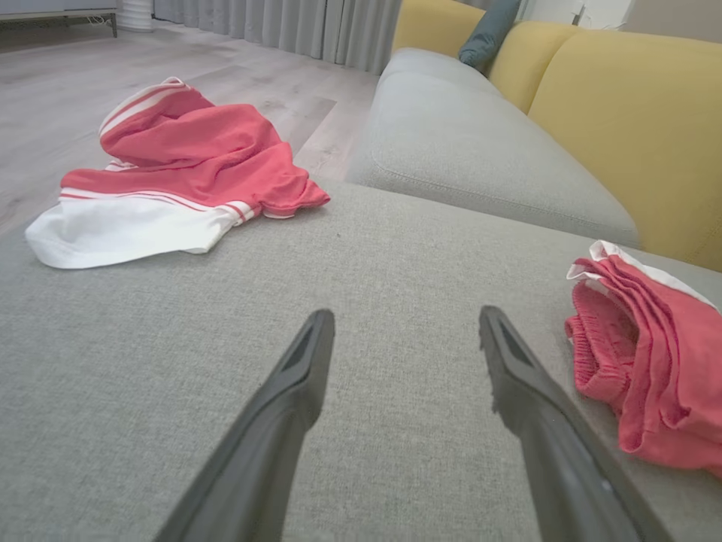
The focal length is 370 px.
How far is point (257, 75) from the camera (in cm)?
226.5
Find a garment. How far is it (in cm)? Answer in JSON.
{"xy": [203, 172], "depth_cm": 32.1}
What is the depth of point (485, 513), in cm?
17.3
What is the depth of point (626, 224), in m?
0.69
